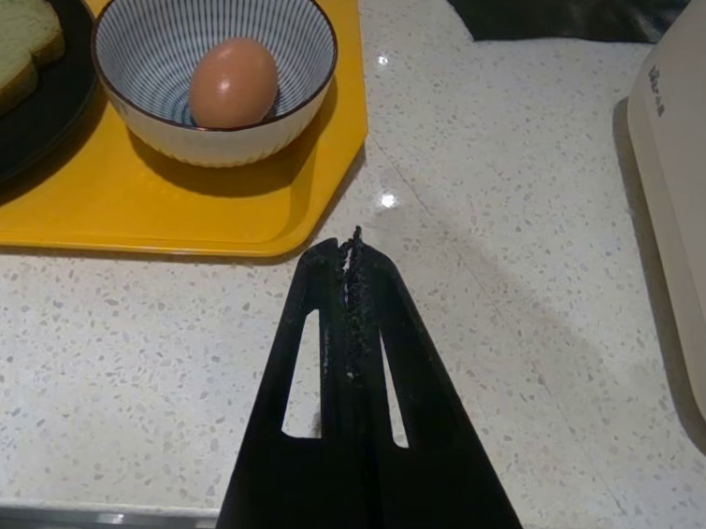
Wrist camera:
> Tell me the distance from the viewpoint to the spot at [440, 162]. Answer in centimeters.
34.8cm
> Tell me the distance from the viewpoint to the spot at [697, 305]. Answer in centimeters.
27.8cm
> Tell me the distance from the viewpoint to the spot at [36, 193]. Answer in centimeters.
29.2cm
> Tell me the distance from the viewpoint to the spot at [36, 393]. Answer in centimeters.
24.4cm
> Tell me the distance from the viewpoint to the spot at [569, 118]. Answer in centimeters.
38.5cm
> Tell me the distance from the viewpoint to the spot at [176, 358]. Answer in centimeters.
26.3cm
